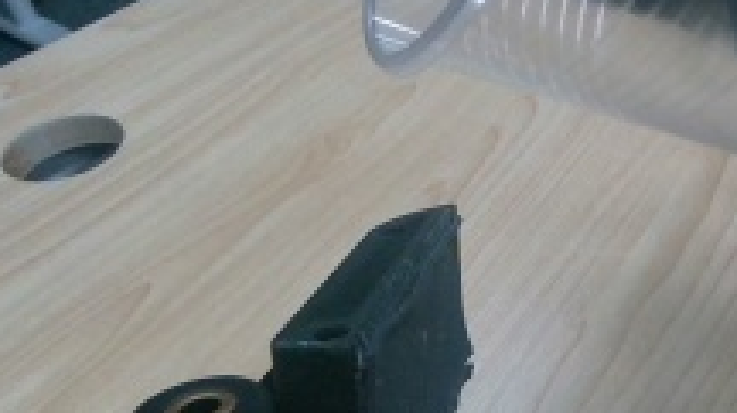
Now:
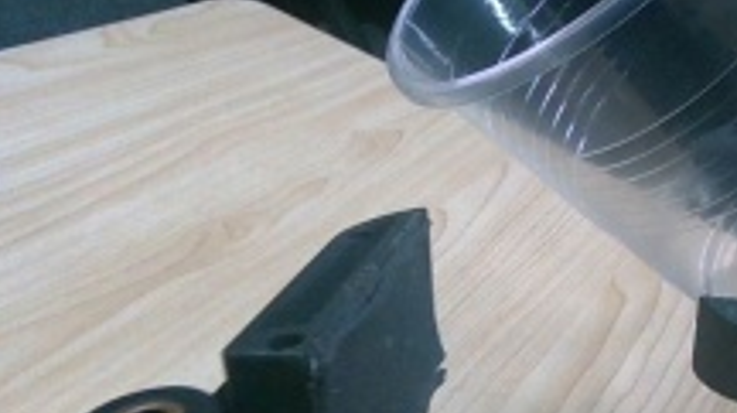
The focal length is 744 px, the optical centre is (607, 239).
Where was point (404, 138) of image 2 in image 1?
hidden
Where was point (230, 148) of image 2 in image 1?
[320, 70]
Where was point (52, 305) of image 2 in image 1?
[191, 234]
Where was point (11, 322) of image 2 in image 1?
[161, 253]
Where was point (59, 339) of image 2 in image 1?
[203, 263]
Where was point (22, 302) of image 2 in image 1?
[166, 235]
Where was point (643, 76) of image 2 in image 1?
moved
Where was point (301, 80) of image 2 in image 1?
out of view
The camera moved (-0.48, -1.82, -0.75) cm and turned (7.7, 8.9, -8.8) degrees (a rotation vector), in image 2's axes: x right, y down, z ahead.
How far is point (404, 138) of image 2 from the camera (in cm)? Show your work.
In image 1: hidden, so can't triangulate
Estimated depth ~ 43.7 cm
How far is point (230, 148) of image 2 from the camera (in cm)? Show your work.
In image 1: (320, 70)
Lens distortion: small
Corrected for the turn = (320, 70) rotated by (-7.7, -8.9, 8.8) degrees = (212, 111)
Parallax in y = 111 - 148 = -37 px
Pixels from centre = 111 - 239 = -128 px
Depth = (focal length * move down - pixels from centre * move ahead) / parallax = (744 * (-1.82) - (-128) * (-0.75)) / (-37) = (-1354.08 - 96) / (-37) = -1450.08 / (-37) = 39.2 cm
